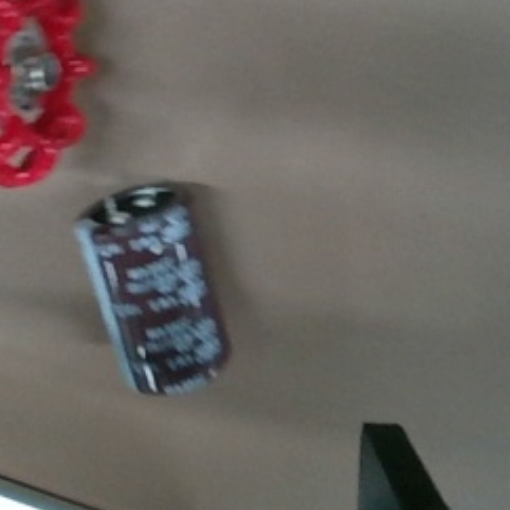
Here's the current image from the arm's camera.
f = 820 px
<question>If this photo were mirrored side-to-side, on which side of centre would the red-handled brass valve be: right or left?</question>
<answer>right</answer>
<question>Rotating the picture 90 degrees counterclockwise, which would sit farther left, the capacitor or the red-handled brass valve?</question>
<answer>the red-handled brass valve</answer>
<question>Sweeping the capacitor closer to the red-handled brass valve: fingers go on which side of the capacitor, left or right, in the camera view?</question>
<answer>right</answer>
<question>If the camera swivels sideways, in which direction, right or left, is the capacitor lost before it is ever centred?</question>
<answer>right</answer>
